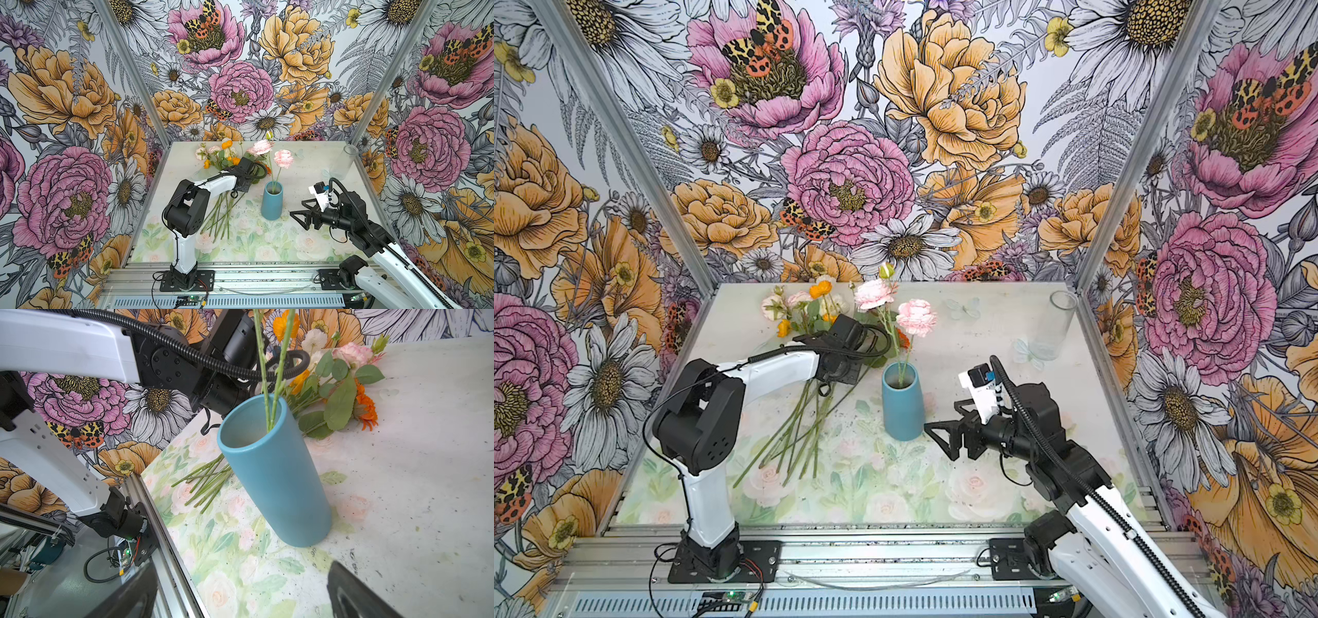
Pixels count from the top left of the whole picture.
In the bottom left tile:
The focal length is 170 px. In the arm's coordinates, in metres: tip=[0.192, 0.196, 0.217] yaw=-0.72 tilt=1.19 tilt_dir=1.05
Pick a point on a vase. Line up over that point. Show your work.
Vase: pixel (281, 482)
Where the gripper would land: (307, 601)
Gap right in the picture ≈ 0.023 m, after correcting for the viewing angle (in raw pixels, the point is left of the landing spot)
Gap up in the picture ≈ 0.076 m
Picture right, in the arm's axes = (cos(yaw), sin(yaw)) = (cos(-0.72), sin(-0.72)) = (0.752, -0.659)
Picture up, in the arm's axes = (-sin(yaw), cos(yaw)) = (0.659, 0.752)
Move = gap right × picture right + gap up × picture up = 0.023 × (0.752, -0.659) + 0.076 × (0.659, 0.752) = (0.067, 0.042) m
Goal = tip + move = (0.192, 0.196) + (0.067, 0.042) = (0.259, 0.238) m
Length of the move = √(0.067² + 0.042²) = 0.079 m
Lined up before the move (within 0.02 m)? 0.079 ≥ 0.02, so no
